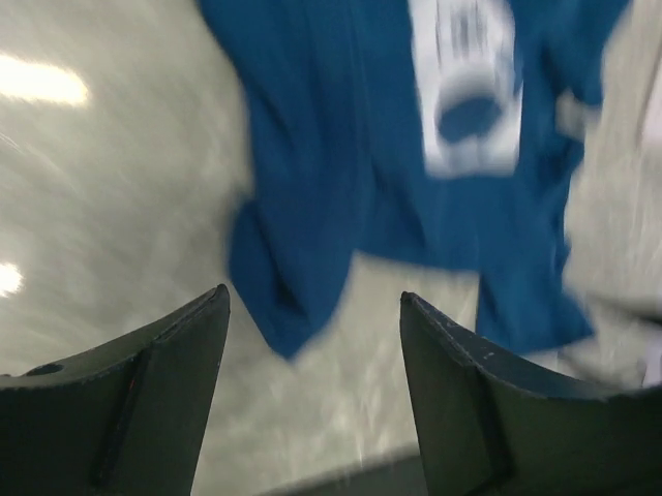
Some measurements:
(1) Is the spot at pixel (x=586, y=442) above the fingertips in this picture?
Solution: No.
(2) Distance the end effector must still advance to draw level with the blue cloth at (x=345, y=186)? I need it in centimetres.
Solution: 13.0 cm.
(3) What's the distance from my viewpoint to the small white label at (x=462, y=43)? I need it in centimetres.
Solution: 29.8 cm.
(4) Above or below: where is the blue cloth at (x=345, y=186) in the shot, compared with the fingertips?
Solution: Above.
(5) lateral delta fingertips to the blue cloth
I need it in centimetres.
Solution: Right 1.5 cm.
